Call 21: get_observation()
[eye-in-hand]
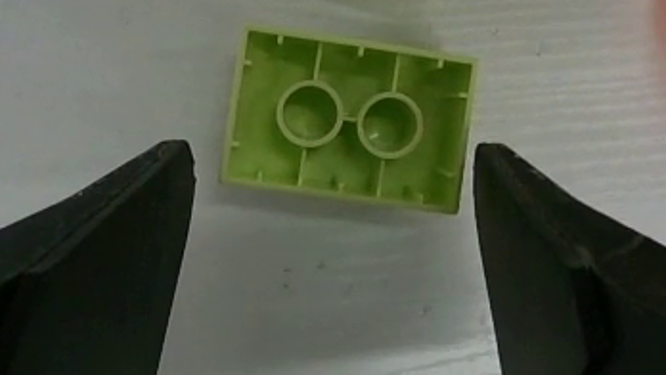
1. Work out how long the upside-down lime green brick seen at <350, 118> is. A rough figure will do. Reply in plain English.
End to end, the upside-down lime green brick seen at <350, 118> spans about 5cm.
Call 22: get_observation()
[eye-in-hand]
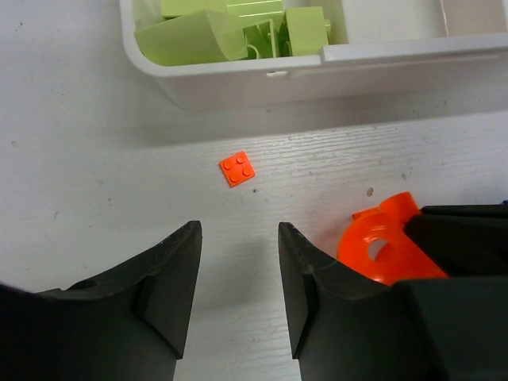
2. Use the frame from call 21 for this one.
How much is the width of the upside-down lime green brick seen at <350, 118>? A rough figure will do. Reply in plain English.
To fit around the upside-down lime green brick seen at <350, 118>, the fingers should spread 3cm.
